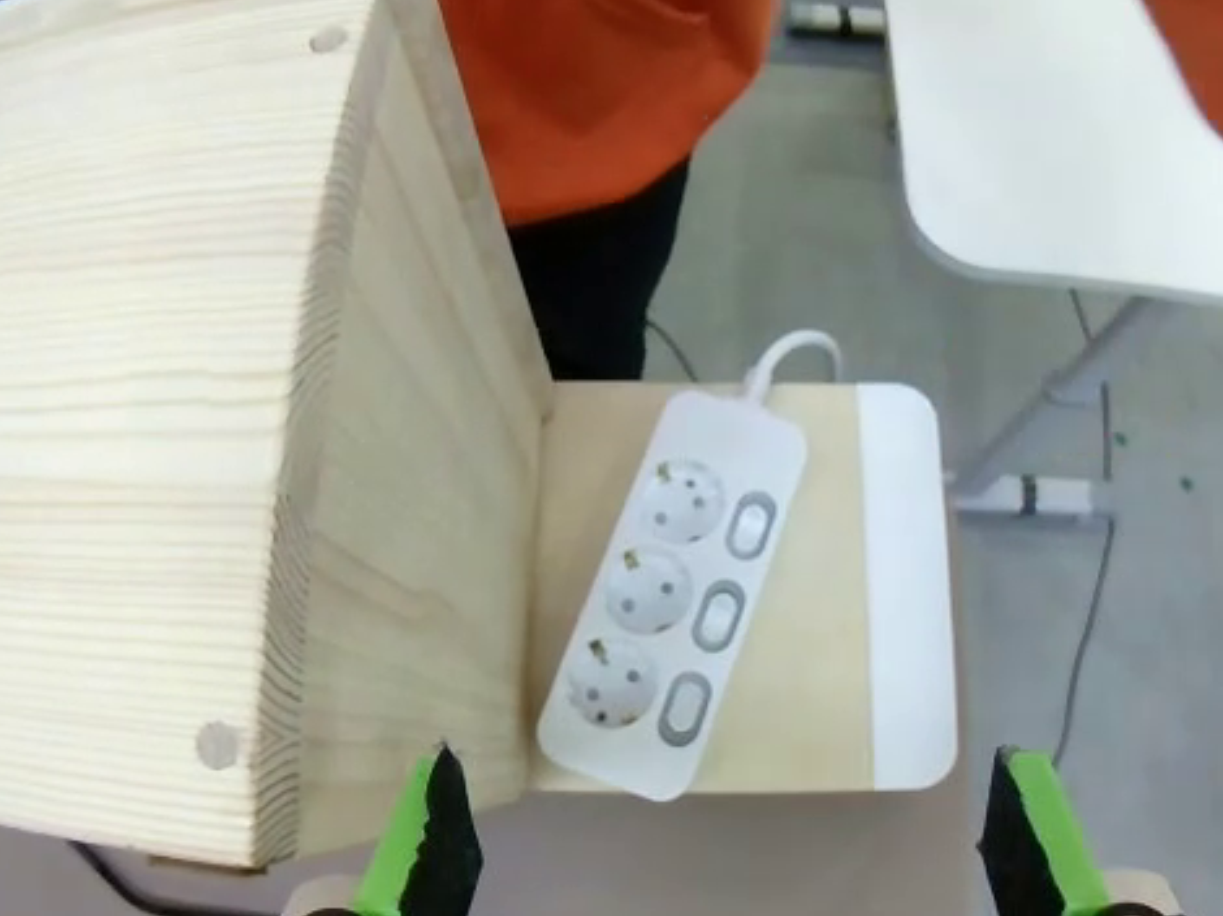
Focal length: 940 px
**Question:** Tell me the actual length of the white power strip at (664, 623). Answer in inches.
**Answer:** The length of the white power strip at (664, 623) is about 7.0 in.

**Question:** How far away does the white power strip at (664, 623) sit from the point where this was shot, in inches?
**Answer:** Seen from the camera, the white power strip at (664, 623) lies at a depth of 15.5 in.

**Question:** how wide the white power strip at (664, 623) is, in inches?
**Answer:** A grasp on the white power strip at (664, 623) requires a jaw opening of about 2.7 in.

